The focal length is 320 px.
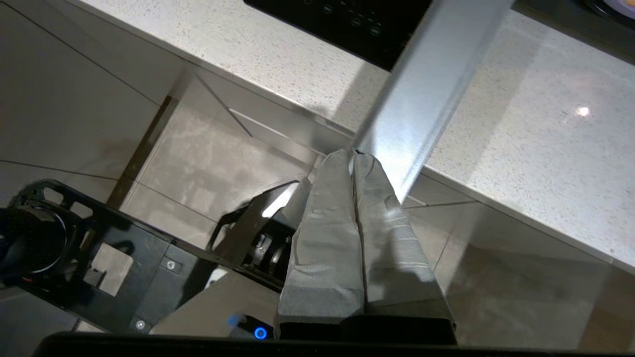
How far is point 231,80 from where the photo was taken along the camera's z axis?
476 mm

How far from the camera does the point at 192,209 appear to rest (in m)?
1.218

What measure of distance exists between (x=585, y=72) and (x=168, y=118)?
122.4 centimetres

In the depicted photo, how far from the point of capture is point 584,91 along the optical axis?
17.31 inches

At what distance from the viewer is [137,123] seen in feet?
3.668

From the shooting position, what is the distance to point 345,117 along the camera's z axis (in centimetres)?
43.0

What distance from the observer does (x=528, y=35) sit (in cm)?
44.5

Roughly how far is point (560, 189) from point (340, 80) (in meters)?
0.331

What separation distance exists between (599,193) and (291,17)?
48.1cm

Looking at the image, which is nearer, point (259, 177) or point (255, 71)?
point (255, 71)

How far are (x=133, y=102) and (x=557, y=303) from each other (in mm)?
1604

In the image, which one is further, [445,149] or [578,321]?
[578,321]

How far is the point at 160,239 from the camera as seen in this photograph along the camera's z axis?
44.7 centimetres

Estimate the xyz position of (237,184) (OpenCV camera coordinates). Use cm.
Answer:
(-30.4, 1.7, 120.3)

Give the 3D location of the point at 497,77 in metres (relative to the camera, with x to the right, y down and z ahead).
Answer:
(0.247, -0.142, 0.440)

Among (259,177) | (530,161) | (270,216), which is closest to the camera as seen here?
(530,161)

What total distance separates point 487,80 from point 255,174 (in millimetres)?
898

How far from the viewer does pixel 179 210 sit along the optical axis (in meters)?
1.224

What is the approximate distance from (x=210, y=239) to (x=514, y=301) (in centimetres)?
110.5

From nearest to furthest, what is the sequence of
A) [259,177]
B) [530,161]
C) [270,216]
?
1. [530,161]
2. [270,216]
3. [259,177]

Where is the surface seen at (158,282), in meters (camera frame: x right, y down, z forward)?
(-0.222, 0.144, 0.444)

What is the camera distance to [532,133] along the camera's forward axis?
0.434 meters

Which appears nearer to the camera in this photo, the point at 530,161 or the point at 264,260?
the point at 530,161
